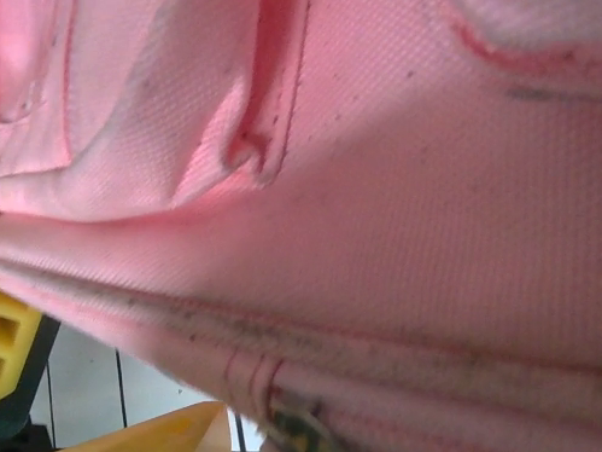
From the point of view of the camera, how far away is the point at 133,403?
269 mm

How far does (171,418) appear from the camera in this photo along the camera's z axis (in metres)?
0.081

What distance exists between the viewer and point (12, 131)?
13.6cm

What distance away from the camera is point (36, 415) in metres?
0.353

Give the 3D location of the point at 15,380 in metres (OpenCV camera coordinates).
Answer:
(-0.079, 0.043, 0.131)

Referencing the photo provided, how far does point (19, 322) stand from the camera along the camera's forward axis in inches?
5.22

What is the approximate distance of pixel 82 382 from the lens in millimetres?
310

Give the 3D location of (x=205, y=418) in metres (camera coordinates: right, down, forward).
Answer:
(-0.016, 0.033, 0.080)

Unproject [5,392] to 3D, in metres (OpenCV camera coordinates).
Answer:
(-0.081, 0.045, 0.129)

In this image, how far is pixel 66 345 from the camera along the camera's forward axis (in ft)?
1.070

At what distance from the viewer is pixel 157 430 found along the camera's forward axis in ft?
0.250

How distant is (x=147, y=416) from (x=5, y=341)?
0.484 ft

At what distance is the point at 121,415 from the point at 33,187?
8.02 inches

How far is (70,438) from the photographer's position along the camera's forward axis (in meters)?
0.317

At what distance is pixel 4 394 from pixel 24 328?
0.018 m
